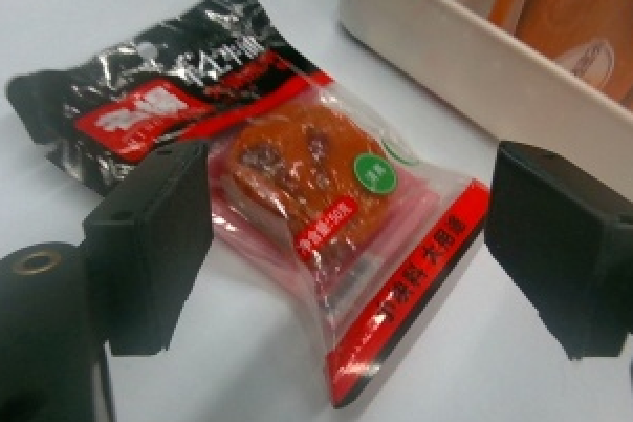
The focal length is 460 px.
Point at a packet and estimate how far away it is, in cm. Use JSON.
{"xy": [353, 219], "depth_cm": 15.0}
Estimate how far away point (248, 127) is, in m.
0.164
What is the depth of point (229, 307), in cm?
14.6
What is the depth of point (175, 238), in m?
0.085
